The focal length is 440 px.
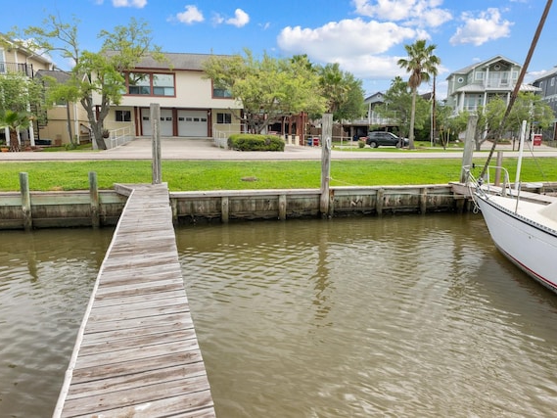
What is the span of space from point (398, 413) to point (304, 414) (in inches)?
41.2

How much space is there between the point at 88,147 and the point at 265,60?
14535mm

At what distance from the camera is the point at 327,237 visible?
12456mm

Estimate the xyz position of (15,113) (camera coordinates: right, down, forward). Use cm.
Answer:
(-1585, -578, 2722)

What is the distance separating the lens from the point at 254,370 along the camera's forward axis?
223 inches

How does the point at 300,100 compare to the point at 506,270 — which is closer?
the point at 506,270

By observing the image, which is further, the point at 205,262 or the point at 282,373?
the point at 205,262

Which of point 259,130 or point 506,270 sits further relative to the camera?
point 259,130

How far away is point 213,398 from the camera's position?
5.08 metres

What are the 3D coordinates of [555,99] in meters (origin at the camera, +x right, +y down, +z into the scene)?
(31.90, -12.62, 50.16)

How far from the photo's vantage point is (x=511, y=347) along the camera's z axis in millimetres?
6381

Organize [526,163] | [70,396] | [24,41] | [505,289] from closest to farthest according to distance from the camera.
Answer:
[70,396]
[505,289]
[526,163]
[24,41]

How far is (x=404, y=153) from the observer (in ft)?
92.1

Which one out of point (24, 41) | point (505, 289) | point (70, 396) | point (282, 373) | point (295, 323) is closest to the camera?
point (70, 396)

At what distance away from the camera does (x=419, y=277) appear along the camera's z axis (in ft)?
30.1

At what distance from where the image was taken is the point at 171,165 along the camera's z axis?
18217mm

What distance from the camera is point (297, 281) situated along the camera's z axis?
8876mm

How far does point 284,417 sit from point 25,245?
9.35 meters

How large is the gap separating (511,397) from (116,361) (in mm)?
4441

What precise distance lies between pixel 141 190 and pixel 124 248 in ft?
19.3

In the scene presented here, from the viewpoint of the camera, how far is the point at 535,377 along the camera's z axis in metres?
5.60

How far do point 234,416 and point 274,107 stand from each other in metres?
29.8

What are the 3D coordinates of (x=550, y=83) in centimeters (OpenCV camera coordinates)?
(3246, -1495, 5198)
